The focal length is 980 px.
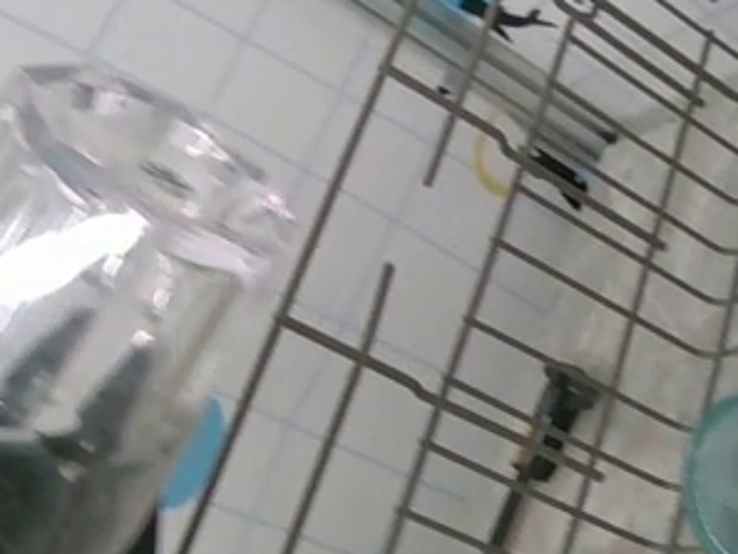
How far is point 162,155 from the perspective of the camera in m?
0.206

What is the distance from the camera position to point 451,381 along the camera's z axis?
0.413 m

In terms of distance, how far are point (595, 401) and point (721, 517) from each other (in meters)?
0.324

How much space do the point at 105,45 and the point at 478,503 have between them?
1.359ft

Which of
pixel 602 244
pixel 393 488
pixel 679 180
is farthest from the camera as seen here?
pixel 393 488

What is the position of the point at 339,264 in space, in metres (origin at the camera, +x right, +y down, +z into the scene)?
(-0.021, -0.009, 0.748)

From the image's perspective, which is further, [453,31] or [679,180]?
[453,31]

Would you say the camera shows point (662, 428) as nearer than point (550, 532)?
Yes

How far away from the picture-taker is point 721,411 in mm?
280

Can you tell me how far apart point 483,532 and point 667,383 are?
0.181 meters

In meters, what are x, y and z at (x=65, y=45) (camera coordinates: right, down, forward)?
(-0.207, -0.159, 0.693)

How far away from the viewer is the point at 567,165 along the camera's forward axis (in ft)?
2.708

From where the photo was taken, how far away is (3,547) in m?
0.205

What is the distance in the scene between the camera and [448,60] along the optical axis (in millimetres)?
774

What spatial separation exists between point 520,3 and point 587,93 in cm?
10.8

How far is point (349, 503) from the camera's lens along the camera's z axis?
73.1cm

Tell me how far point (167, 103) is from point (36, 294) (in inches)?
2.24

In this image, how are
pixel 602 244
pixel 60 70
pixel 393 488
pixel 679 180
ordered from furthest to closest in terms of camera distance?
pixel 393 488 > pixel 602 244 > pixel 679 180 > pixel 60 70

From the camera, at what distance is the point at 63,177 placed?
18.5 centimetres

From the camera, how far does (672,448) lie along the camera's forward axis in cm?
51.4

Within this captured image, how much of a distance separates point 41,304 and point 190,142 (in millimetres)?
49

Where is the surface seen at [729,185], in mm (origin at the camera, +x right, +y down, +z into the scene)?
(223, -57, 583)
